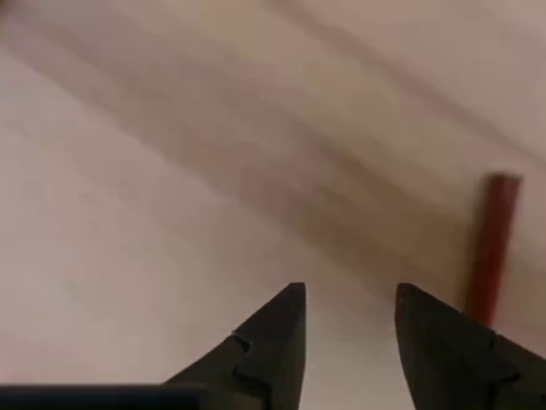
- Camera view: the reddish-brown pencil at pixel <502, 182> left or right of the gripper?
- Right.
